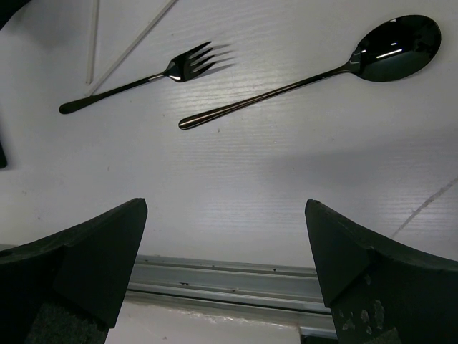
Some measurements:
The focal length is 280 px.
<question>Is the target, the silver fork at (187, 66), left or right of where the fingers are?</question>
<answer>Left</answer>
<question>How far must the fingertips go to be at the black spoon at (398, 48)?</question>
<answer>Approximately 6.0 in</answer>
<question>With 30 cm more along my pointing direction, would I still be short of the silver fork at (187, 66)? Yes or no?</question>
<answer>No</answer>
